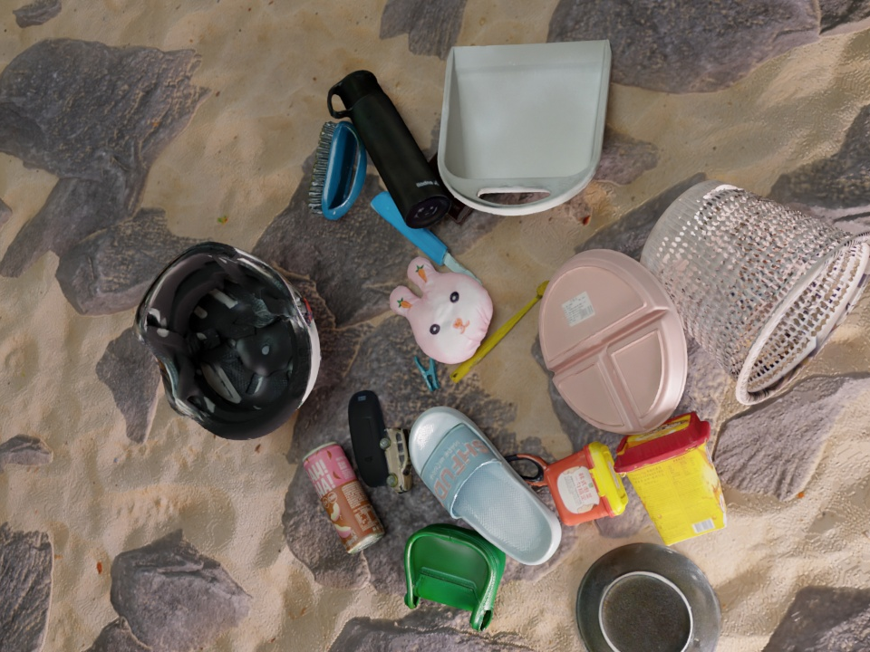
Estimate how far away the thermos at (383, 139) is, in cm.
114.2
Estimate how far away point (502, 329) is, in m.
1.10
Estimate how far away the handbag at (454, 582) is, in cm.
107.3
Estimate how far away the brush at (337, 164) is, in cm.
118.7
